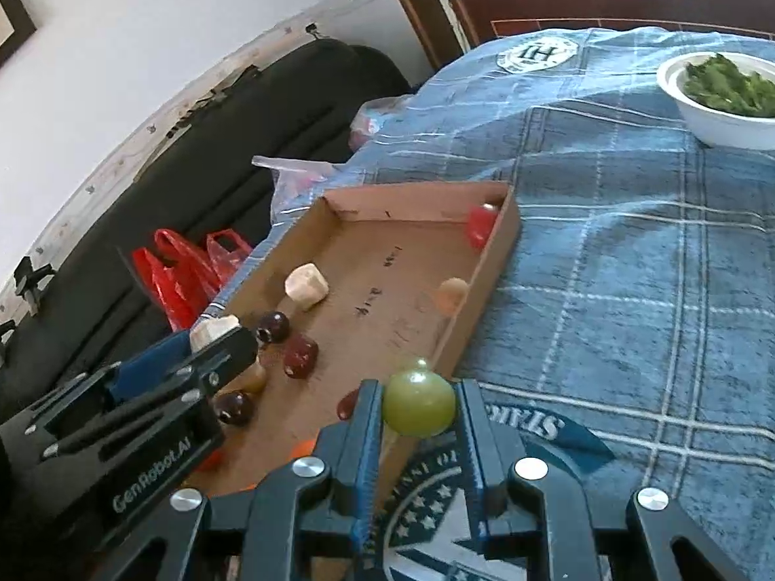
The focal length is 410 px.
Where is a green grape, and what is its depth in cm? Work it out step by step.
Position in the image: (418, 405)
Edges: (416, 436), (422, 370)
Size in pixels = √((422 − 416)² + (436 − 370)²) = 66 px
True size ≈ 1.9 cm
Depth = focal length × true size ÷ size in pixels = 410 × 1.9 ÷ 66 = 11.8 cm
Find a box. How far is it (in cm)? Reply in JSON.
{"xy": [386, 245], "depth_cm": 33.4}
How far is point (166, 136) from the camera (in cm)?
105.2
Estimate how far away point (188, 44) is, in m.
0.995
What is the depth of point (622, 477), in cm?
15.0
